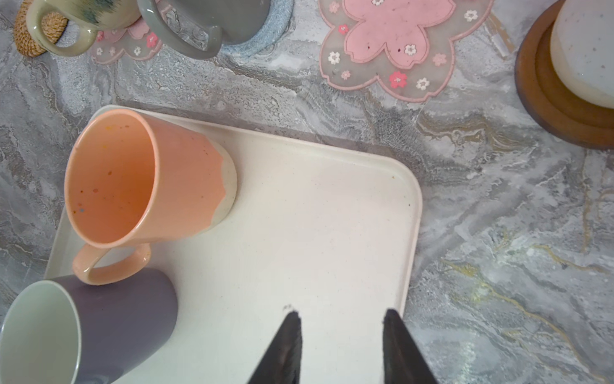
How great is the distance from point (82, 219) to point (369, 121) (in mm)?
228

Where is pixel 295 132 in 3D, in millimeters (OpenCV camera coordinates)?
(-10, -53, 267)

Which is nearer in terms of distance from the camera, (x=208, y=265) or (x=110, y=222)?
(x=110, y=222)

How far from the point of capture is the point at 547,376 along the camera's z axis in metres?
0.182

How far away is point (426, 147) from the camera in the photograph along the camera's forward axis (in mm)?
219

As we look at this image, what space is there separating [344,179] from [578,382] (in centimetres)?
20.3

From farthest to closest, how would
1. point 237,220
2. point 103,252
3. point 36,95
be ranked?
point 36,95 → point 237,220 → point 103,252

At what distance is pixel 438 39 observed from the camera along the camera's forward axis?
218mm

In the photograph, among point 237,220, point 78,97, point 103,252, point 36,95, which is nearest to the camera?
point 103,252

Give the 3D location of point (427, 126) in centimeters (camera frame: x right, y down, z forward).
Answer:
(10.0, -5.1, 22.0)

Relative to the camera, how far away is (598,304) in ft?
0.564

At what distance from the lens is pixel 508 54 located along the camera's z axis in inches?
7.79

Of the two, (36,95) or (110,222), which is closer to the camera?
(110,222)

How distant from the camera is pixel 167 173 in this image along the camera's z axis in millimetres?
199

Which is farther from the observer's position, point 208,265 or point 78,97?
point 78,97

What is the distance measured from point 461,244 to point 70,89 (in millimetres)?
493

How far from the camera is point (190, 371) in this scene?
0.291 metres

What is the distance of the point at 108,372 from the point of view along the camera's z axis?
0.245m

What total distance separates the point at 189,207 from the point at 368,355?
17.3cm

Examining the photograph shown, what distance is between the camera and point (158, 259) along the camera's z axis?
31.7 cm

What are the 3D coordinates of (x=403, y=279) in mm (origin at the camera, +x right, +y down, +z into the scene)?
(75, 62, 216)

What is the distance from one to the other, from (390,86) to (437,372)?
0.693 ft

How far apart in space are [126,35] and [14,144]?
0.221 metres
